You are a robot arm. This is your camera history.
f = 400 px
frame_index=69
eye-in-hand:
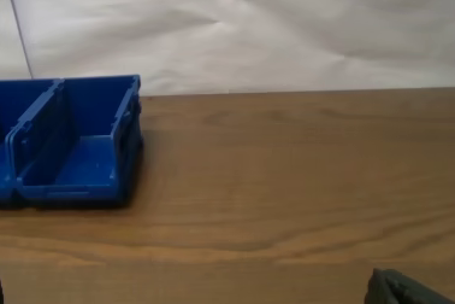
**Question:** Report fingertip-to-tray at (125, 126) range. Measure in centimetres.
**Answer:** Approximately 31.1 cm.

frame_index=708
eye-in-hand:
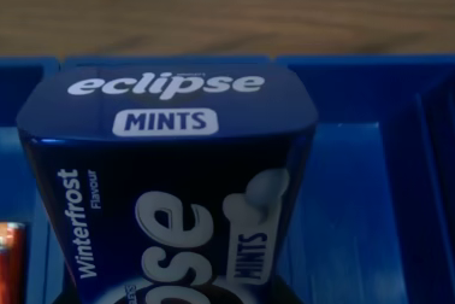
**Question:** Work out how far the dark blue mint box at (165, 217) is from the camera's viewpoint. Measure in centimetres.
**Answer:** Approximately 5.8 cm.

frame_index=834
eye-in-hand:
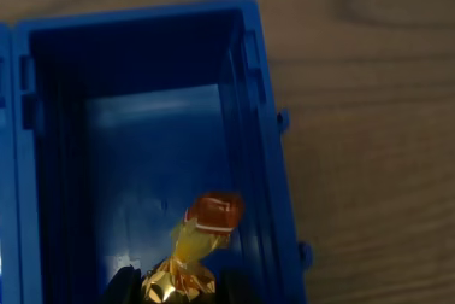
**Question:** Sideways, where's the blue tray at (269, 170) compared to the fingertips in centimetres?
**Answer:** Right 2.9 cm.

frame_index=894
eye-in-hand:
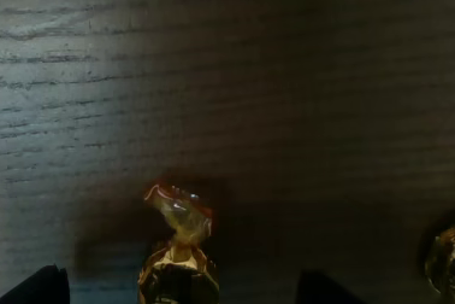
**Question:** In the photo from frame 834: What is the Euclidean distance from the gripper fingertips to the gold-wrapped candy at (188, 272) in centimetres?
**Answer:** Approximately 0.9 cm.

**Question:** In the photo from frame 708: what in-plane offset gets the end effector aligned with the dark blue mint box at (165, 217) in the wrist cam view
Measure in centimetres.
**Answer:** Left 0.3 cm and up 3.8 cm.

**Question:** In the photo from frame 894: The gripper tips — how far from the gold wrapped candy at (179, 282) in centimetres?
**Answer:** Approximately 0.9 cm.

